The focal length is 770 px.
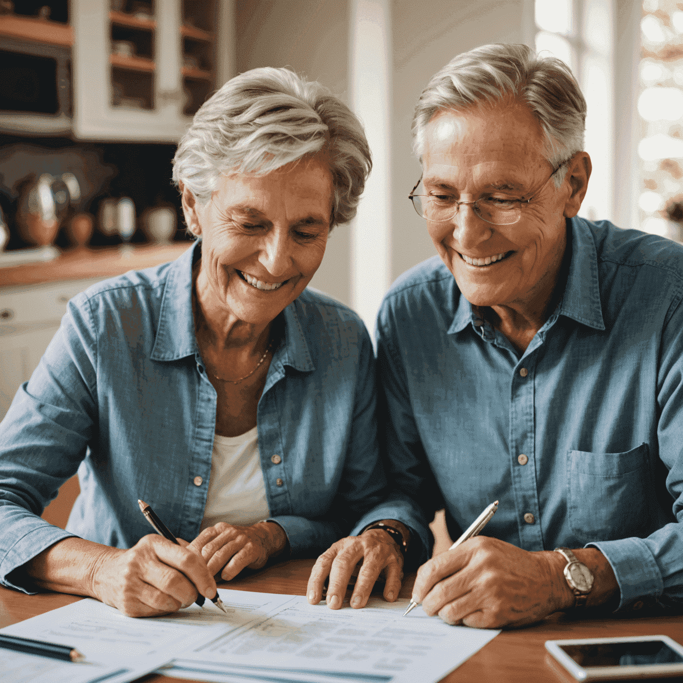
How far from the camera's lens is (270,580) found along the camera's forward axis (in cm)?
112

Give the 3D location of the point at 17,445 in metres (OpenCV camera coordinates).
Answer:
(-0.50, 0.16, 1.18)

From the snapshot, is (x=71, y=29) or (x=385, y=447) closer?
(x=385, y=447)

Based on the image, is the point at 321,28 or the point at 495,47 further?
the point at 321,28

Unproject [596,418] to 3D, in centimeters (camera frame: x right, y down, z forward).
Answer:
(43, 13, 131)

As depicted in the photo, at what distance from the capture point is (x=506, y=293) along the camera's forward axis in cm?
130

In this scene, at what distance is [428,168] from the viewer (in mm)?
1282

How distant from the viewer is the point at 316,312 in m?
1.48

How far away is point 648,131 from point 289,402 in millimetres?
6644

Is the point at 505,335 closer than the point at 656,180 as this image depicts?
Yes

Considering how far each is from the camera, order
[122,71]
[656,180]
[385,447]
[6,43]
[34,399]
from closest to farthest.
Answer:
[34,399] → [385,447] → [6,43] → [122,71] → [656,180]

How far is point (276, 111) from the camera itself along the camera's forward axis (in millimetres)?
1242

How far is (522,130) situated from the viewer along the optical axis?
1.22 m

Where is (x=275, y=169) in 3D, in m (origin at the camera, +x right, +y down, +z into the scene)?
(-0.10, -0.27, 1.22)

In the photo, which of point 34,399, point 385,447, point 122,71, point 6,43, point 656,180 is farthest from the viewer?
point 656,180

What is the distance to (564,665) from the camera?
834mm

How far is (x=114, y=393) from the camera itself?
4.19 ft

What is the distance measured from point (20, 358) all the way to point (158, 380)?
7.77 ft

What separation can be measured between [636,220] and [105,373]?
6.56 metres

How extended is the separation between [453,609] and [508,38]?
4.18 meters

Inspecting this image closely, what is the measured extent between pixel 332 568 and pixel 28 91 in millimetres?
3294

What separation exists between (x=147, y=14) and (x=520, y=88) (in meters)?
3.62

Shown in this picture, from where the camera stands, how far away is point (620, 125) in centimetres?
661
